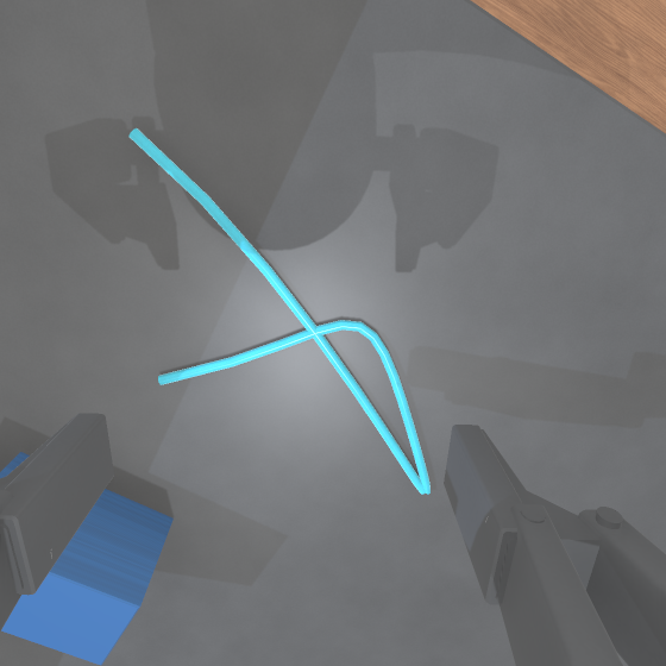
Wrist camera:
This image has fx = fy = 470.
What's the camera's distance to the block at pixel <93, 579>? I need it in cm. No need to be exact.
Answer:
Depth: 20 cm.
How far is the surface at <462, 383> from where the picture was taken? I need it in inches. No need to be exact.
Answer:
Looks like 9 in.
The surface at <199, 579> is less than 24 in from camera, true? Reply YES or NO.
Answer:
YES
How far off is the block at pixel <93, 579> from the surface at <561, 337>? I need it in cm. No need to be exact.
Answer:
roughly 24 cm
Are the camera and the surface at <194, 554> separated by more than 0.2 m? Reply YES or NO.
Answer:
YES
